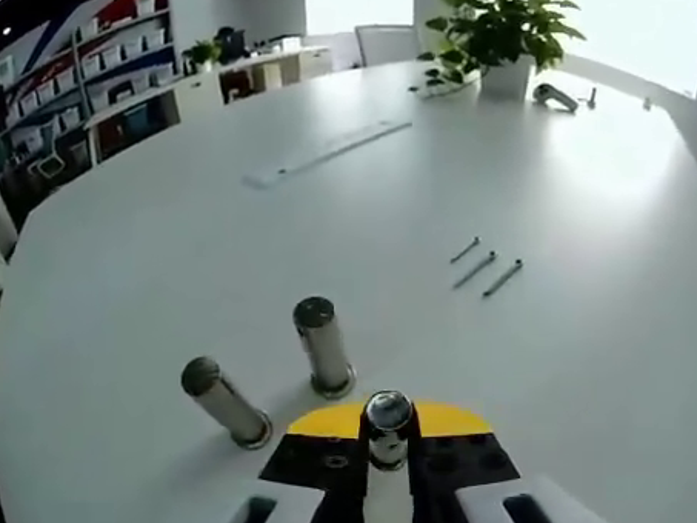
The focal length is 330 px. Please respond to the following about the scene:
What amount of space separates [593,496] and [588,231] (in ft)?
0.843

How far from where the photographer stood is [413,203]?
32.4 cm

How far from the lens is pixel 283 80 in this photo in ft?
9.556

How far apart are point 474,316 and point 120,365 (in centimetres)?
27.1

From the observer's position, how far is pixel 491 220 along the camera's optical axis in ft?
0.961

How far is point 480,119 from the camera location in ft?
1.771

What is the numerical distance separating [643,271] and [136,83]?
508.1 cm

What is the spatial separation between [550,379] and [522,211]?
19.4 centimetres

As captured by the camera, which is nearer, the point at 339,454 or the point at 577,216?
the point at 339,454

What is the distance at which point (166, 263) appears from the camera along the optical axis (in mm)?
290

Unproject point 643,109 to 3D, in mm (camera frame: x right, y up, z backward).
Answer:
(1218, 654, -834)

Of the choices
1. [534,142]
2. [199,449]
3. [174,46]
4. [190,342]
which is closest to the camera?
[199,449]

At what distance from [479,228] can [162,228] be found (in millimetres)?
348

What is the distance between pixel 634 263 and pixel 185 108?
281.7cm

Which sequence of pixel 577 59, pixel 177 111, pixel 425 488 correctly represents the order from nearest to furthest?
pixel 425 488 < pixel 577 59 < pixel 177 111

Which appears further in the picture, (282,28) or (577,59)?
(282,28)

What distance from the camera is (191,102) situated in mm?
2193

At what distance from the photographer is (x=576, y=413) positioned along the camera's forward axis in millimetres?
144

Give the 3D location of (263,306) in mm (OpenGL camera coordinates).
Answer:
(-64, -34, -238)

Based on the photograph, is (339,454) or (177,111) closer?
(339,454)

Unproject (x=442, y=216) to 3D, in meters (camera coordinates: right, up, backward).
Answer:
(0.090, 0.044, -0.304)

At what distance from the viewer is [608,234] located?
0.261 meters

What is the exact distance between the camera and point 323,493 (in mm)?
58
